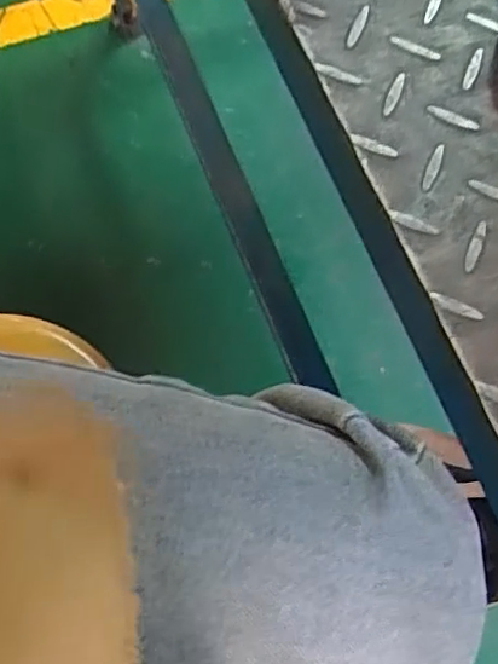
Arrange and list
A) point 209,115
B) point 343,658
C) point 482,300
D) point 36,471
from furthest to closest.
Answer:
1. point 209,115
2. point 482,300
3. point 343,658
4. point 36,471

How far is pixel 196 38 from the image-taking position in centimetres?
115.0

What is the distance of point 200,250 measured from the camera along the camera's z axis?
1.032 meters

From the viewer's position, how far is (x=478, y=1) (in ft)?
1.075

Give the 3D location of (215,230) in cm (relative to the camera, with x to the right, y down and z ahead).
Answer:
(-4.5, -14.0, 100.0)

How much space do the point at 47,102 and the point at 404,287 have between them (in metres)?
1.046

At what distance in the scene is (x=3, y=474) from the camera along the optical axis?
140 millimetres

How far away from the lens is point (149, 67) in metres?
1.121

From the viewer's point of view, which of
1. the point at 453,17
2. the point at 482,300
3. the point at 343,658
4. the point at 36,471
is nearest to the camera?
the point at 36,471

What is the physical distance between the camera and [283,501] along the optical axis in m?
0.187

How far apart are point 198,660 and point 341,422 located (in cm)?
8.7

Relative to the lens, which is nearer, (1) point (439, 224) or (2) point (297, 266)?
(1) point (439, 224)

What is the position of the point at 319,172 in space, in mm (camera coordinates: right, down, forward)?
(104, -230, 1039)

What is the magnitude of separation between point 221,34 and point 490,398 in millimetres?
1026

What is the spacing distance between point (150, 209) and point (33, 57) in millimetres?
350

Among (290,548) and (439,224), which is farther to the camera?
(439,224)

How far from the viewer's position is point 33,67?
3.914 feet

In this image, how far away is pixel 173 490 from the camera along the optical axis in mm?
192

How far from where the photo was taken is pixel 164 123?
3.721 ft

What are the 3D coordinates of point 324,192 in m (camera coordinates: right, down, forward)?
(0.110, -0.200, 1.035)

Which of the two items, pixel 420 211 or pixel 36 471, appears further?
pixel 420 211

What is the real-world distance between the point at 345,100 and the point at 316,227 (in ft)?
2.410

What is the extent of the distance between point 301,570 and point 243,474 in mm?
31
